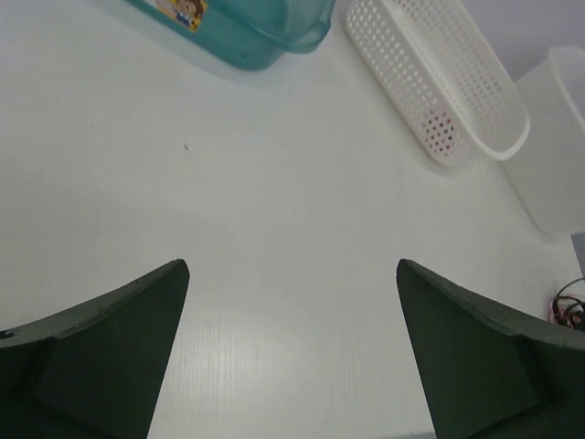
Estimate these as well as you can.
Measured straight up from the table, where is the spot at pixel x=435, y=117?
roughly 55 mm
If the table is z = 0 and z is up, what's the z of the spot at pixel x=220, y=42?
roughly 30 mm
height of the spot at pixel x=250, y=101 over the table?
roughly 0 mm
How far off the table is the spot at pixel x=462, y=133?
roughly 76 mm
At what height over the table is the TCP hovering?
roughly 183 mm
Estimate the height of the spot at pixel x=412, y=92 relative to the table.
roughly 48 mm
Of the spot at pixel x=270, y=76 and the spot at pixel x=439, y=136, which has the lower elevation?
the spot at pixel x=270, y=76
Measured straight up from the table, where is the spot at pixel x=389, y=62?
roughly 43 mm
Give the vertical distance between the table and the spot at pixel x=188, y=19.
roughly 36 mm
